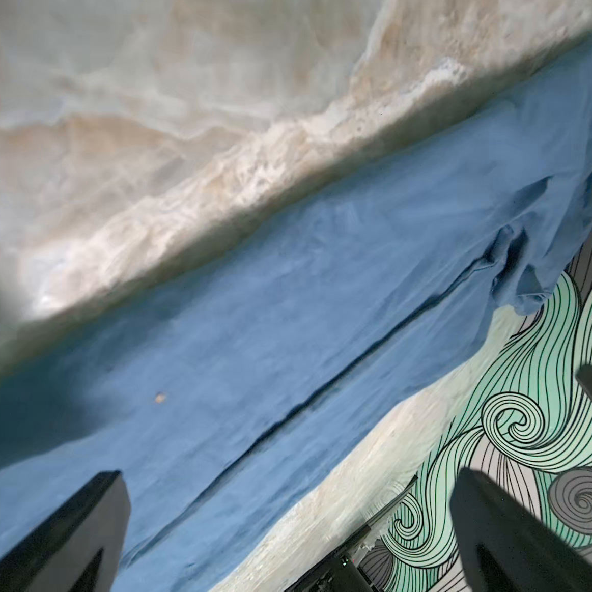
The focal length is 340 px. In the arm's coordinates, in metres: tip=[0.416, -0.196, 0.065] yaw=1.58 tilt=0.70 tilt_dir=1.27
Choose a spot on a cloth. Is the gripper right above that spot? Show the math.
Cloth: pixel (224, 387)
Where the gripper would land: (210, 377)
Error right in the image ~ 0.004 m
Error up in the image ~ -0.009 m
Image right, in the arm's axes = (cos(yaw), sin(yaw)) = (cos(1.58), sin(1.58)) = (-0.009, 1.000)
Image up, in the arm's axes = (-sin(yaw), cos(yaw)) = (-1.000, -0.009)
Move = error right * image right + error up * image up = 0.004 * (-0.009, 1.000) + (-0.009) * (-1.000, -0.009) = (0.009, 0.004) m
Target = tip + move = (0.416, -0.196) + (0.009, 0.004) = (0.425, -0.192) m
Length of the move = sqrt(0.009**2 + 0.004**2) = 0.010 m
Lined up (within 0.02 m)? 0.010 < 0.02, so yes
